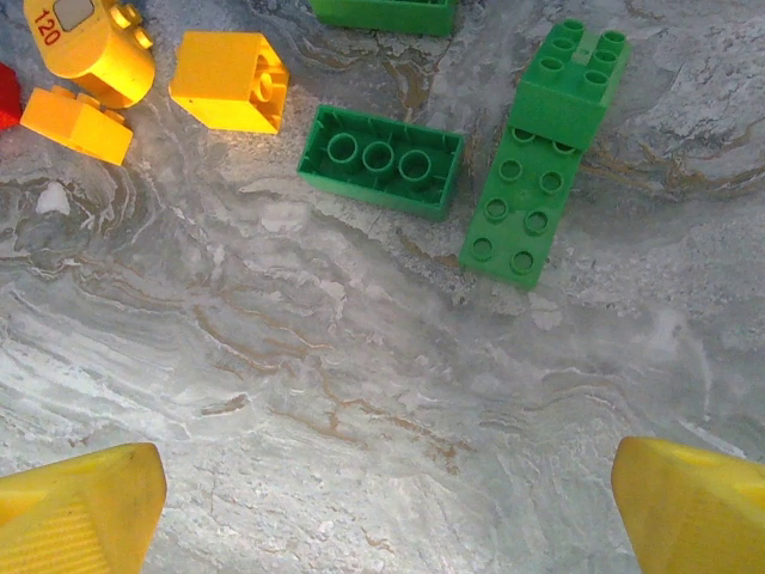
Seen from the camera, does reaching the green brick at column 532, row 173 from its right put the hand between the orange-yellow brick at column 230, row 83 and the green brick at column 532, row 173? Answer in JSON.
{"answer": "no"}
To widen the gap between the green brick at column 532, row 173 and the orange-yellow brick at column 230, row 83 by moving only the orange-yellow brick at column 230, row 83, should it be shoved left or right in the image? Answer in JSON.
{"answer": "left"}
